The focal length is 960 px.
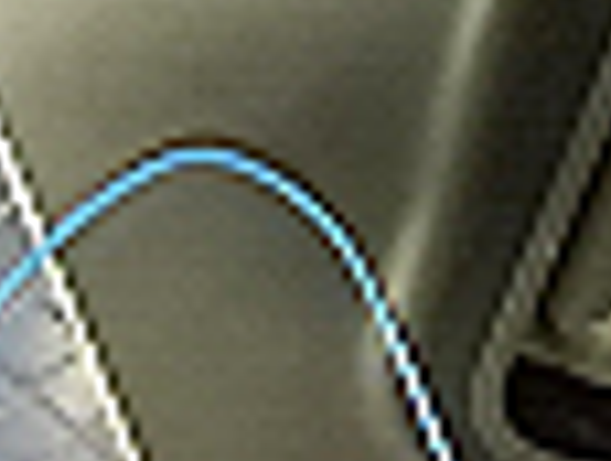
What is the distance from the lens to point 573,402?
352mm

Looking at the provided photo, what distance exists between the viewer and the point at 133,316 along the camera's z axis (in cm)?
30.7

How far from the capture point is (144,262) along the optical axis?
30.2 centimetres

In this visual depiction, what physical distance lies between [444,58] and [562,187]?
2.16 inches

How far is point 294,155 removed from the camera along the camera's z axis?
0.984 feet

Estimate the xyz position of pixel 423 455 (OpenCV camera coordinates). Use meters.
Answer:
(0.042, 0.080, 0.339)

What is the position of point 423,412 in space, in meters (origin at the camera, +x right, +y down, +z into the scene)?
(0.040, 0.061, 0.318)

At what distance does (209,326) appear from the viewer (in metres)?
0.312

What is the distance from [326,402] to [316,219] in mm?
65

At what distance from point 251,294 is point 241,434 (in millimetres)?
50

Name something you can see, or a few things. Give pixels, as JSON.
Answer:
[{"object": "blue cable", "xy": [187, 155]}]

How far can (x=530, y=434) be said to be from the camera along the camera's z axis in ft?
1.060

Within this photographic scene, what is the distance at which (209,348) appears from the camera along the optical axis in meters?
0.314

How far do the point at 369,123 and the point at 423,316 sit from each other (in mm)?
66

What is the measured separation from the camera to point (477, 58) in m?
0.296
